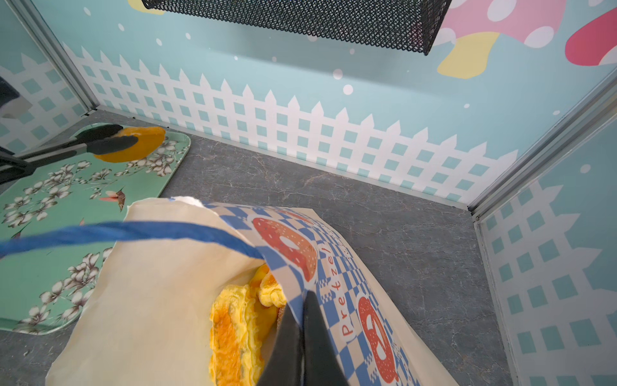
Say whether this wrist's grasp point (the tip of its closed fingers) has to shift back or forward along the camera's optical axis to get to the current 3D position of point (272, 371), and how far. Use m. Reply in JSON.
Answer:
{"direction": "back", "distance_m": 0.037}

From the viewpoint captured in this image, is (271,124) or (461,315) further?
(271,124)

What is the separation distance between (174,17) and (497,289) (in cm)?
88.4

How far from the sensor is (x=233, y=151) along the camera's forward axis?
0.598 meters

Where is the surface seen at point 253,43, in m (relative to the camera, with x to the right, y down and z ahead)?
(-0.104, -0.276, 0.450)

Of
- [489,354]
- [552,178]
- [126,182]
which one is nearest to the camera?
[489,354]

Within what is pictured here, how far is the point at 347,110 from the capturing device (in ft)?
1.605

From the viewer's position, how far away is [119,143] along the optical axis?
1.451 ft

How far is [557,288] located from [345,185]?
0.401 m

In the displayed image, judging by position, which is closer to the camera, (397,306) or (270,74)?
(397,306)

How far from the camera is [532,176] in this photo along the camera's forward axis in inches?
17.29

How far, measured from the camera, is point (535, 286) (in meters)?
0.390

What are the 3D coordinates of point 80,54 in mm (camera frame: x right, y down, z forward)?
(-625, -340, 603)

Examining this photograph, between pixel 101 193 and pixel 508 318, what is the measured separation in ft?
2.924

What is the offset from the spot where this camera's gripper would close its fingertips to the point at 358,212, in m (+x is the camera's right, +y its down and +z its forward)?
(0.132, 0.011, 0.413)

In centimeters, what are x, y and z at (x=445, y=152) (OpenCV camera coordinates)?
(32.4, -6.8, 49.1)

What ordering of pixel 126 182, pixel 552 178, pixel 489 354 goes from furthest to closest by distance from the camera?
pixel 126 182
pixel 552 178
pixel 489 354

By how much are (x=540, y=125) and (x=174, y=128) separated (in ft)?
2.917

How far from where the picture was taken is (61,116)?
2.153ft

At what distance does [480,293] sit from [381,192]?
26.6 centimetres

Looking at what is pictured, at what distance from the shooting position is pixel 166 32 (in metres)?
0.489

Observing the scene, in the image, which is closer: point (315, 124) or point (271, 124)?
point (315, 124)

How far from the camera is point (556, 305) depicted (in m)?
0.350

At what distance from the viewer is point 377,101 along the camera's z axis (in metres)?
0.456

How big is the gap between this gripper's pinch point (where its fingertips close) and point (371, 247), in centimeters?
39.9

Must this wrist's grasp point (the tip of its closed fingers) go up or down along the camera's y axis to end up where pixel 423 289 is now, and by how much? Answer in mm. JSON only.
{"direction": "down", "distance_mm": 138}

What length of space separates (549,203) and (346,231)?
376 millimetres
